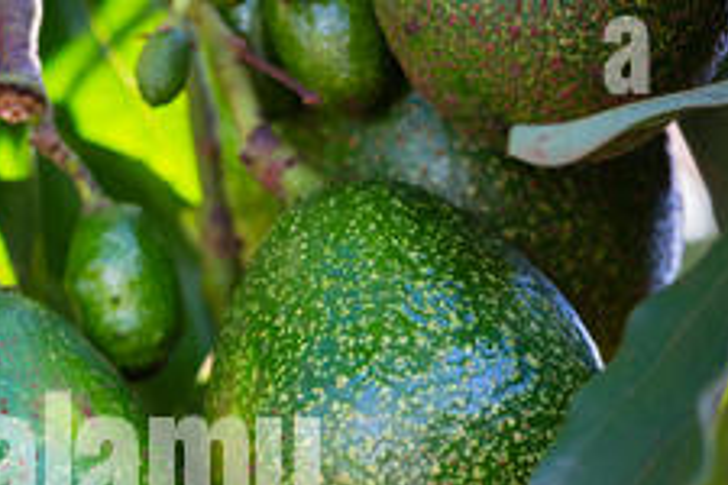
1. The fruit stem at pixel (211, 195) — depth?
Around 59.0 centimeters.
